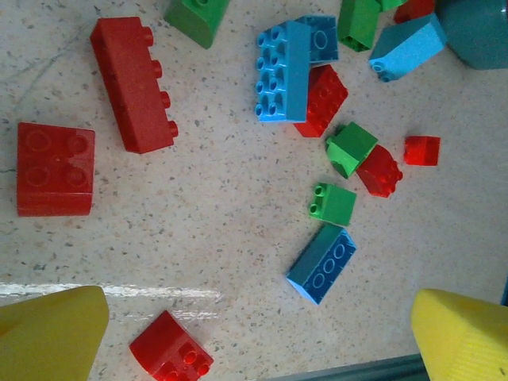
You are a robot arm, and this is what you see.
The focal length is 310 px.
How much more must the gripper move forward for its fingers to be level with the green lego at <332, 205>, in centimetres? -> It's 16.5 cm.
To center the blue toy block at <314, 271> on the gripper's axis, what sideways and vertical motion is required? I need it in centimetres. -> It's 4.7 cm to the right and 10.4 cm down in the gripper's frame.
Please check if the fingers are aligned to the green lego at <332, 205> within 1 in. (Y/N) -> N
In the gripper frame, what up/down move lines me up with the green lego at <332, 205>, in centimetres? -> The gripper's vertical error to the green lego at <332, 205>, expressed in its own frame, is 6.1 cm down.
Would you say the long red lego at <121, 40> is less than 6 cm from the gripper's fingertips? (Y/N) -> N
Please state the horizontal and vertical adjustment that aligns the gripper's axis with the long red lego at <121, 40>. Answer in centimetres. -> The sideways and vertical offset from the gripper's axis to the long red lego at <121, 40> is 6.5 cm to the left and 7.0 cm up.
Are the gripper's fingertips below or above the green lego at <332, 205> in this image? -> In the image, the gripper's fingertips are below the green lego at <332, 205>.
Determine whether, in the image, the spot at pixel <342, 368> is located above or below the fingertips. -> In the image, the spot at pixel <342, 368> is below the fingertips.
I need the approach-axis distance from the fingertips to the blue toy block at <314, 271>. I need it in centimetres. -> 13.1 cm more.
